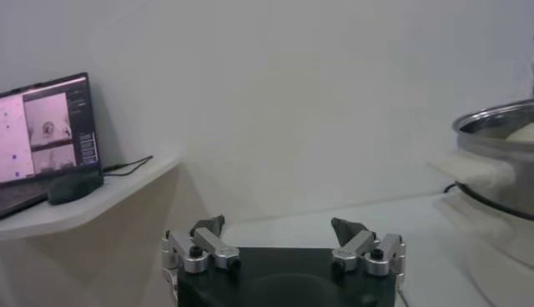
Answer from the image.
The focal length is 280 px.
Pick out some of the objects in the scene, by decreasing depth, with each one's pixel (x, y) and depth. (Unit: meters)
black laptop: [47, 129], 0.694 m
black computer mouse: [75, 186], 0.476 m

